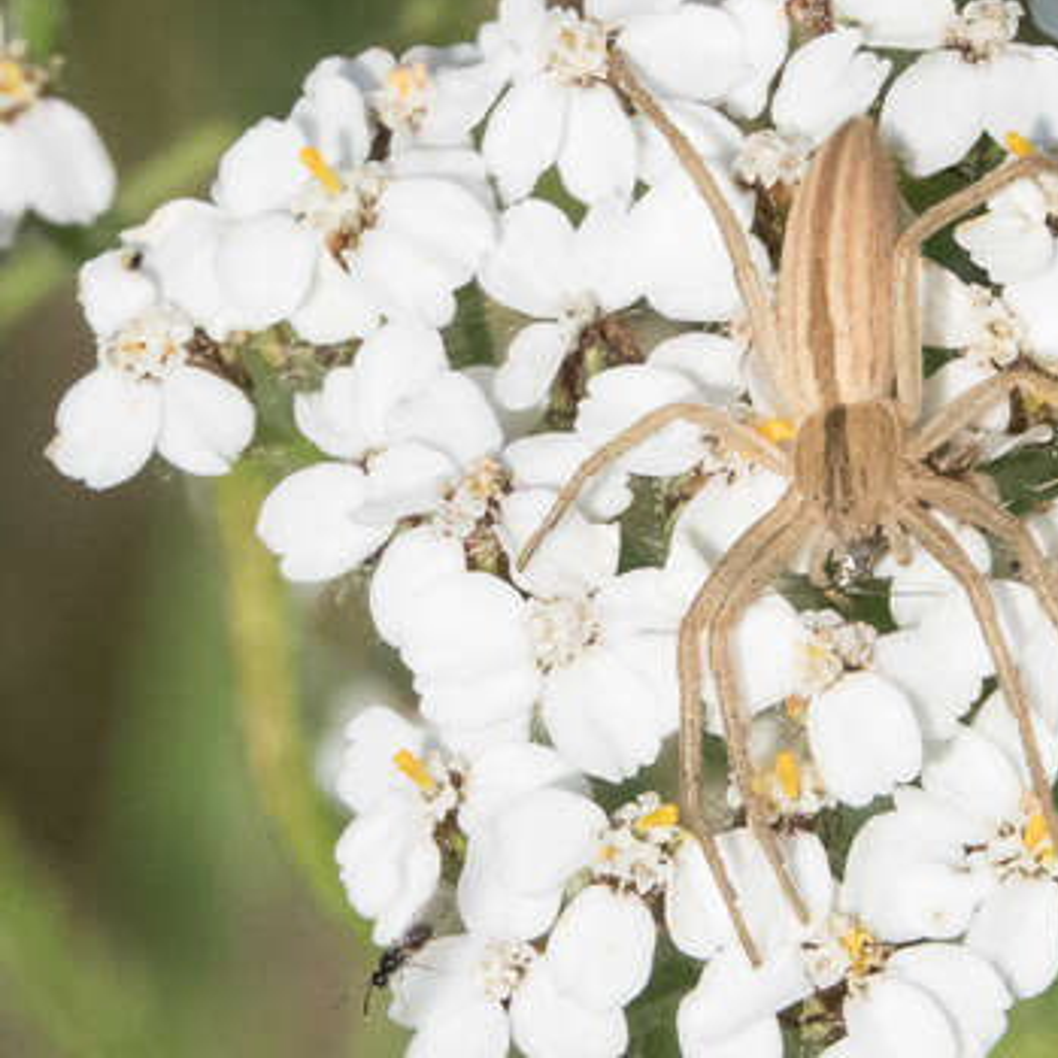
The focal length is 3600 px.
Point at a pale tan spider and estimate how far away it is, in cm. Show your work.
Position in the image: (853, 450)
Opposite edges: (804, 917), (841, 128)
Span in the image = sqrt((841 - 804)**2 + (917 - 128)**2) = 790 px
Actual span ~ 1.7 cm
Depth = focal length * actual span / span in the image = 3600 * 1.7 / 790 = 7.7 cm
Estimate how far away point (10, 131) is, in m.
0.092
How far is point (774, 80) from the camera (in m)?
0.085
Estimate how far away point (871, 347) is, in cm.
8.1
